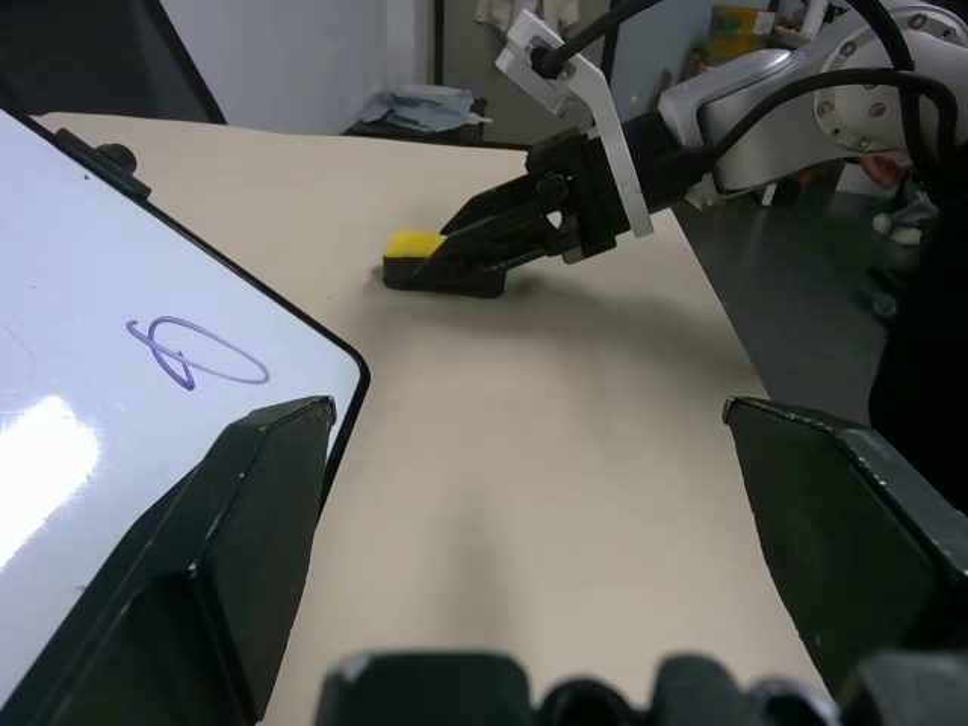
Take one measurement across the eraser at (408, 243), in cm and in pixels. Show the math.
Physical size ~ 3.0 cm
Opposite edges: (386, 243), (439, 245)
Size in the image = sqrt((439 - 386)**2 + (245 - 243)**2) = 53 px
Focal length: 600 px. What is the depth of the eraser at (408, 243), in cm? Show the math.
Depth = focal length * physical size / size in the image = 600 * 3.0 / 53 = 34.0 cm
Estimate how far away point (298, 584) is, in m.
0.083
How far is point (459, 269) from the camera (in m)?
0.327
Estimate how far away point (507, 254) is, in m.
0.318
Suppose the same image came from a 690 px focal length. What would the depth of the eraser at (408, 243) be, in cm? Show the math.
Depth = focal length * physical size / size in the image = 690 * 3.0 / 53 = 39.1 cm
